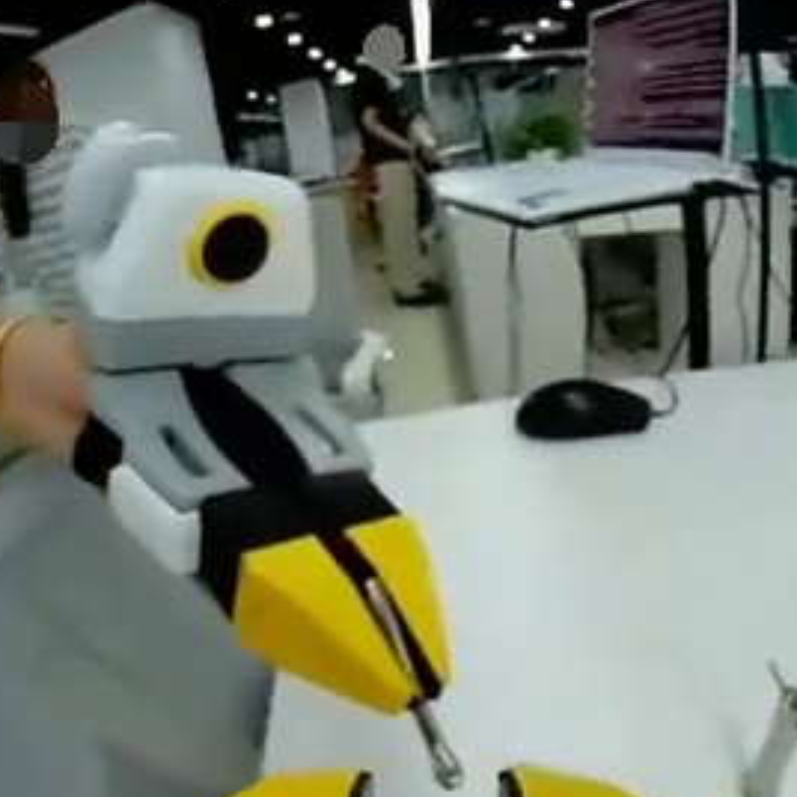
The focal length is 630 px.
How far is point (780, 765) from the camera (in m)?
0.19
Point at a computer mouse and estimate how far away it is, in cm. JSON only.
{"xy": [575, 402], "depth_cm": 48.2}
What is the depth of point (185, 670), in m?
0.29
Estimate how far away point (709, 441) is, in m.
0.45
